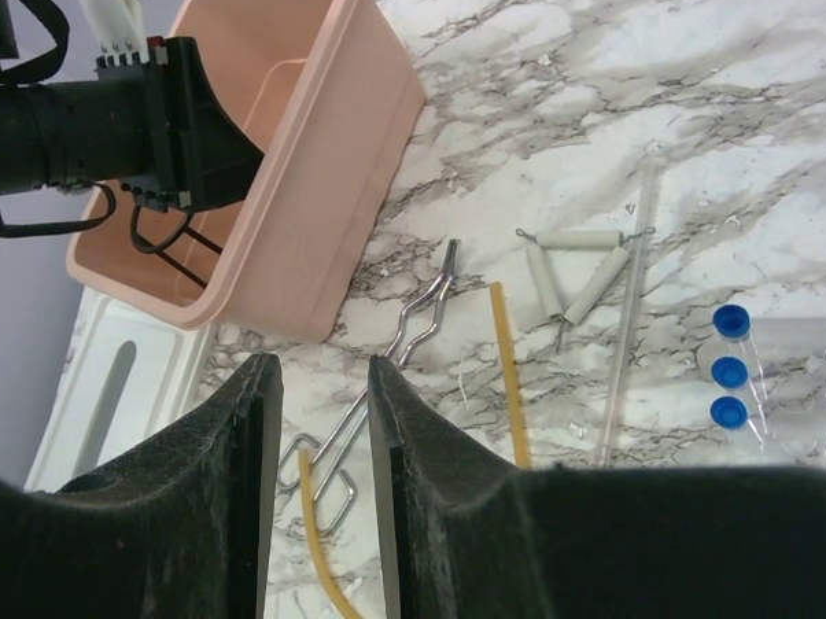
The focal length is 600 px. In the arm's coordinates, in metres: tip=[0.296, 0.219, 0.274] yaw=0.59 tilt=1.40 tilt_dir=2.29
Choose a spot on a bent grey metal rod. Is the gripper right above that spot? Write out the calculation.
Bent grey metal rod: at (439, 288)
Where the gripper would land: (603, 496)
Error right in the image: about -0.086 m
Error up in the image: about 0.157 m
Image right, in the arm's axes = (cos(yaw), sin(yaw)) = (cos(0.59), sin(0.59)) = (0.831, 0.556)
Image up, in the arm's axes = (-sin(yaw), cos(yaw)) = (-0.556, 0.831)
Move = error right * image right + error up * image up = -0.086 * (0.831, 0.556) + 0.157 * (-0.556, 0.831) = (-0.159, 0.083) m
New position = tip + move = (0.296, 0.219) + (-0.159, 0.083) = (0.137, 0.302) m
Length of the move = sqrt((-0.159)^2 + 0.083^2) = 0.179 m
Lined up (within 0.02 m)? 0.179 >= 0.02, so no
